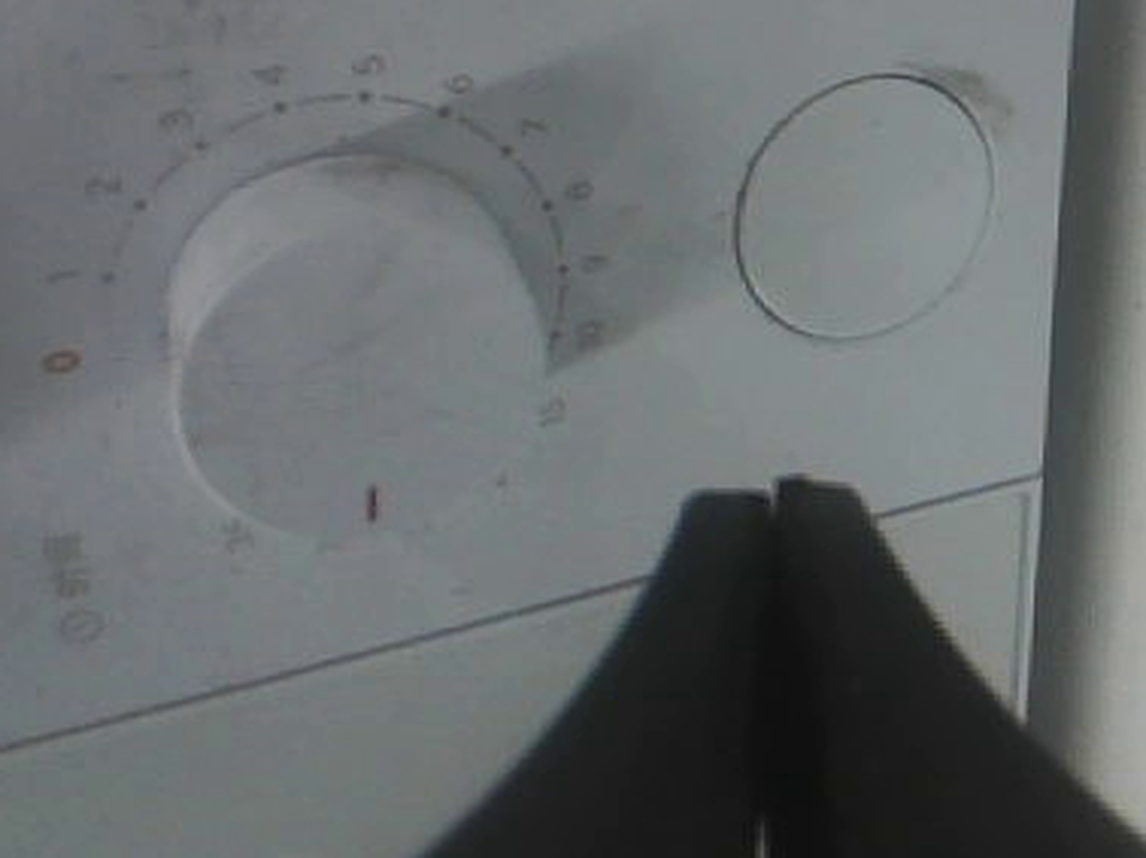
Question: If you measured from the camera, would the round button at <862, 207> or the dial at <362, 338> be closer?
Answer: dial

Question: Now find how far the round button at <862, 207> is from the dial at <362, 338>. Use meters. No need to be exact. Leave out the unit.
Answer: 0.06

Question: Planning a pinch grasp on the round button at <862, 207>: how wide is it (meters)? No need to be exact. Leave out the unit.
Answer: 0.03

